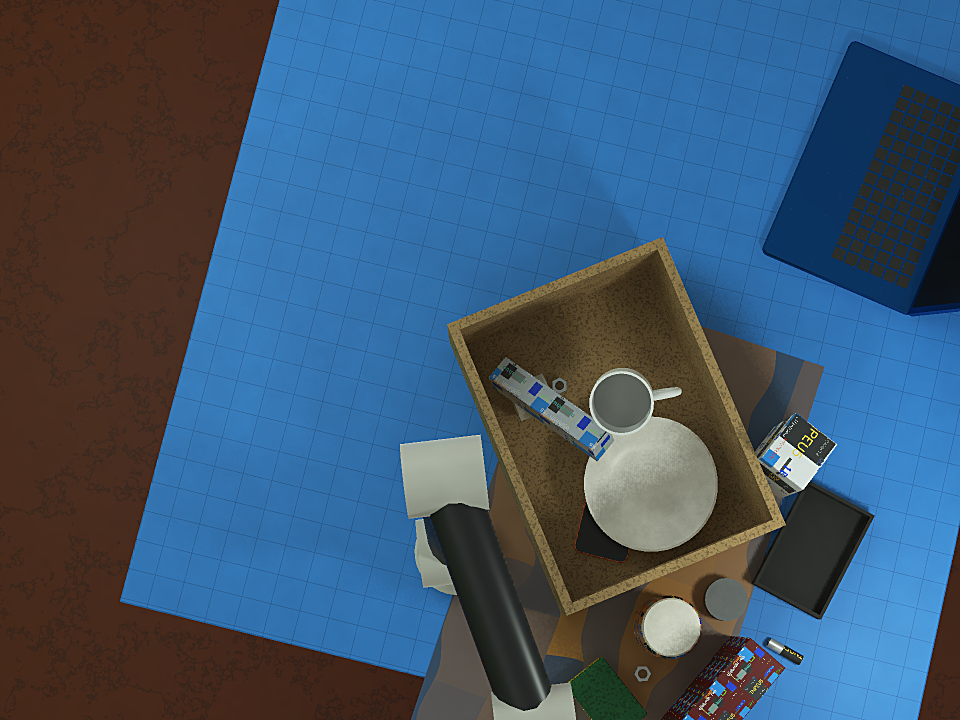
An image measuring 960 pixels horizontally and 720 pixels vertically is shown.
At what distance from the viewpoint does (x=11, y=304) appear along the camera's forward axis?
3.621 meters

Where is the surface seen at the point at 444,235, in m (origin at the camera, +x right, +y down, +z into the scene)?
(-0.049, -0.171, 2.770)

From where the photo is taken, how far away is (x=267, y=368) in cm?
274.8

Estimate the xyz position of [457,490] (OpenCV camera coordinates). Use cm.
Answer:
(-2.6, 14.8, 228.7)

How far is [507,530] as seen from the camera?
271.9 centimetres

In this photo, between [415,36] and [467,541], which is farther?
[415,36]

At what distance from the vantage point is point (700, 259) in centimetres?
276.4

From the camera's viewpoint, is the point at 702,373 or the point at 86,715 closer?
the point at 702,373

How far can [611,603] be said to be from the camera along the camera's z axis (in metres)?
2.706

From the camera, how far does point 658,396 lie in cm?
254.8

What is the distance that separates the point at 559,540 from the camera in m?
2.714

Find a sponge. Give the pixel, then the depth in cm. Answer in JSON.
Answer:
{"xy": [605, 694], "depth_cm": 265.9}

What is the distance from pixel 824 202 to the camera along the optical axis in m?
2.761

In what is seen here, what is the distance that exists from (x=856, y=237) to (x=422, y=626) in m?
0.792

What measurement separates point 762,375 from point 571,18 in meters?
0.563

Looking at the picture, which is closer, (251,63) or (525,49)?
(525,49)

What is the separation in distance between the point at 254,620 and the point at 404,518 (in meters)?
0.243

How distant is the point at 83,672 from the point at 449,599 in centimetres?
108.3
